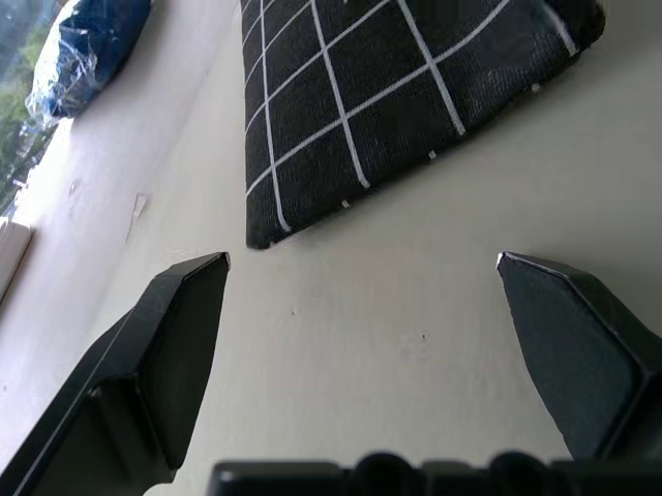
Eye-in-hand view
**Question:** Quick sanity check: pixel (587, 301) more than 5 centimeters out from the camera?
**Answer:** yes

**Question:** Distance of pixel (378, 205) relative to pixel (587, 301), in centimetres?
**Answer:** roughly 7.8 centimeters

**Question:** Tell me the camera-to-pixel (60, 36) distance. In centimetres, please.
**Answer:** roughly 43.7 centimeters

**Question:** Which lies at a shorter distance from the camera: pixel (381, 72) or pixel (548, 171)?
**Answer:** pixel (548, 171)

